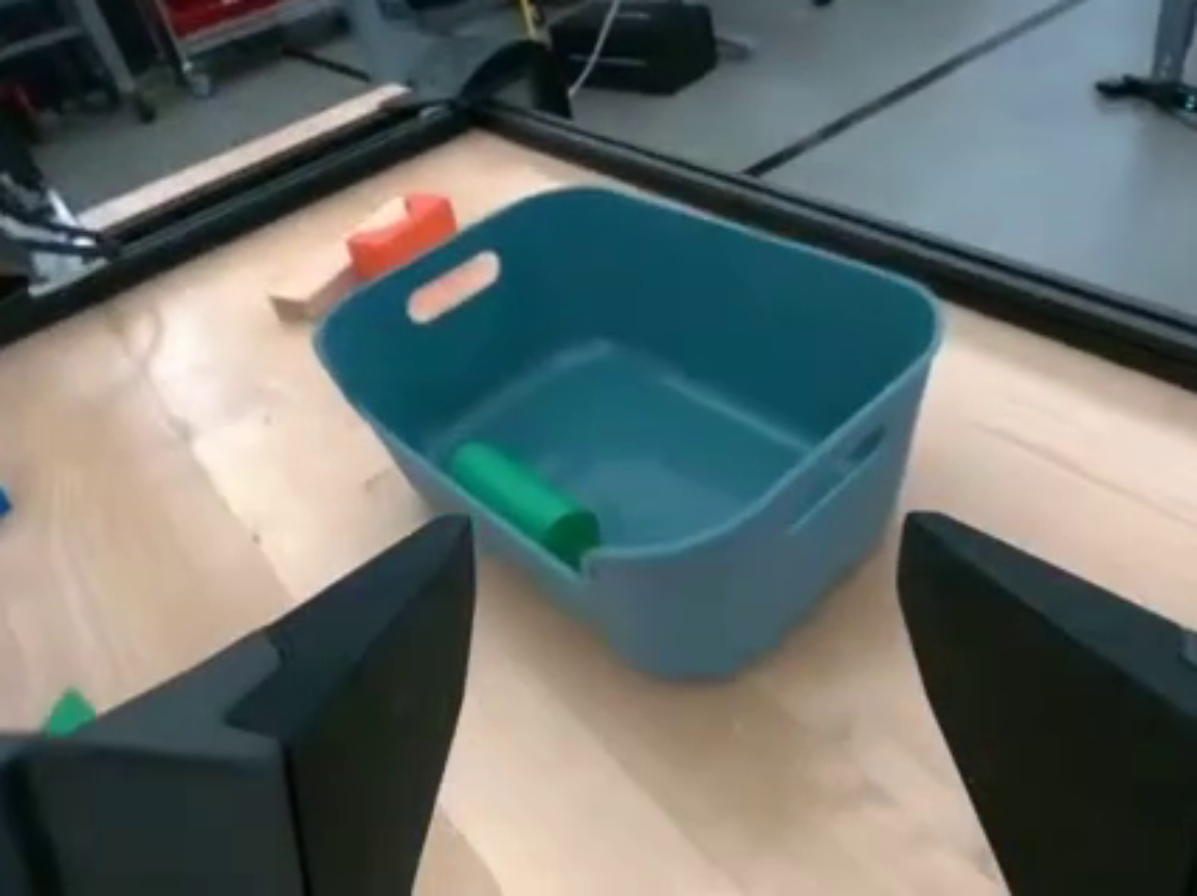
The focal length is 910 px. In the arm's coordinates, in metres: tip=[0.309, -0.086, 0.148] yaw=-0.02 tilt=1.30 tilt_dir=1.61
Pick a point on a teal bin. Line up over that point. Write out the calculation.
Teal bin: at (775, 364)
Where the gripper would land: below the image
Error right in the image ≈ 0.032 m
Error up in the image ≈ 0.210 m
Image right, in the arm's axes = (cos(yaw), sin(yaw)) = (cos(-0.02), sin(-0.02)) = (1.000, -0.020)
Image up, in the arm's axes = (-sin(yaw), cos(yaw)) = (0.020, 1.000)
Move = error right × image right + error up × image up = 0.032 × (1.000, -0.020) + 0.210 × (0.020, 1.000) = (0.036, 0.209) m
Target = tip + move = (0.309, -0.086) + (0.036, 0.209) = (0.345, 0.123) m
Length of the move = √(0.036² + 0.209²) = 0.212 m
Already lined up (within 0.02 m)? 0.212 ≥ 0.02, so no
